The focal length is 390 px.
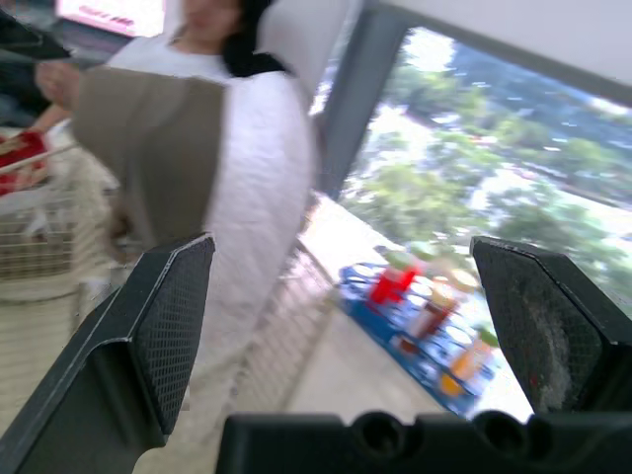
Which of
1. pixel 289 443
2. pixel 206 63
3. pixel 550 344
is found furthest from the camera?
pixel 206 63

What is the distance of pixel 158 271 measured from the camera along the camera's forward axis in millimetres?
72

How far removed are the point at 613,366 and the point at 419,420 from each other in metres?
0.03

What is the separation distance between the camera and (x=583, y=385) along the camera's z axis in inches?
2.49

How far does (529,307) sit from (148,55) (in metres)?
1.09

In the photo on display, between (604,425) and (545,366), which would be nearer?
(604,425)

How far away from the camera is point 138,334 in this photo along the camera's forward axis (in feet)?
0.20

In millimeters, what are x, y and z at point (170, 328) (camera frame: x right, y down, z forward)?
(-28, 18, 74)

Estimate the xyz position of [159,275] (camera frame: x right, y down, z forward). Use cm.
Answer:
(-2.9, 0.8, 7.1)

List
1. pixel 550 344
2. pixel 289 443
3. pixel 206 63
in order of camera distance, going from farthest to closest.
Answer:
pixel 206 63 > pixel 550 344 > pixel 289 443

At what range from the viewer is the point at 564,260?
77 millimetres

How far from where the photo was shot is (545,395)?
7.2 cm

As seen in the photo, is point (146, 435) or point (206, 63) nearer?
point (146, 435)

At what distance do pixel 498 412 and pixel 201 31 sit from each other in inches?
40.56

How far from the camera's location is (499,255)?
91 millimetres

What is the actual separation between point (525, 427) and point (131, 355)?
0.06 meters

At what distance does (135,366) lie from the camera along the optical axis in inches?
2.42

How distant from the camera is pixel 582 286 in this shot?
0.228 feet

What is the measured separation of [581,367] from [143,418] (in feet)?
0.26

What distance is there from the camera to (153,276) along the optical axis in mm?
71

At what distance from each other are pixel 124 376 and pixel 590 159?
1.06 m

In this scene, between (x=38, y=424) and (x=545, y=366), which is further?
(x=545, y=366)

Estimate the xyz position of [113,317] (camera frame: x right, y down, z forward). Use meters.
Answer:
(-0.034, 0.014, 0.064)
